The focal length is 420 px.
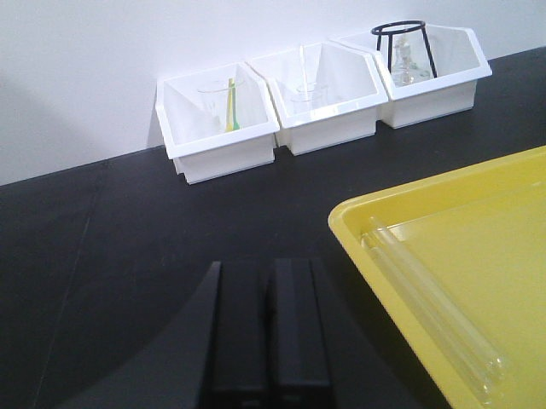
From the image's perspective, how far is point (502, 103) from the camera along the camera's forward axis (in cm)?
64.7

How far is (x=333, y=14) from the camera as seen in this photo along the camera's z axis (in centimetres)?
75.6

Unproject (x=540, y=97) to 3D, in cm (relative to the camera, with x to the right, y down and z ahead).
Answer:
(41.9, -13.9, 63.9)

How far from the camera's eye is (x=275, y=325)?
0.087 m

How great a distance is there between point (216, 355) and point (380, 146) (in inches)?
21.48

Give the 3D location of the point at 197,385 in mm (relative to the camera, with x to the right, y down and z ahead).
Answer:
(-10, 30, 65)

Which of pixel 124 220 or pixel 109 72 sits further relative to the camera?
pixel 109 72

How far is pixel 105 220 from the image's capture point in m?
0.550

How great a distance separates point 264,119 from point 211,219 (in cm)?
17.4

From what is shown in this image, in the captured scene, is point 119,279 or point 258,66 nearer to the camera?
point 119,279

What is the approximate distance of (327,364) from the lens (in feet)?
0.247

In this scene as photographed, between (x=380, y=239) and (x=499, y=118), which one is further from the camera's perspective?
(x=499, y=118)

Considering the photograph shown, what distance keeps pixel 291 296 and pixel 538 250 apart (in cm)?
33.7

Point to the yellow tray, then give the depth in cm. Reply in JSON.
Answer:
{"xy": [478, 256], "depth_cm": 35.6}

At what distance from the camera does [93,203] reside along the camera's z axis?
606mm

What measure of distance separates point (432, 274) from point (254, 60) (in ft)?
1.719

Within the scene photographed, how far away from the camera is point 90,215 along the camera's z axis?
57.2cm

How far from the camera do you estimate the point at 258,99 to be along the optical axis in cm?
60.2
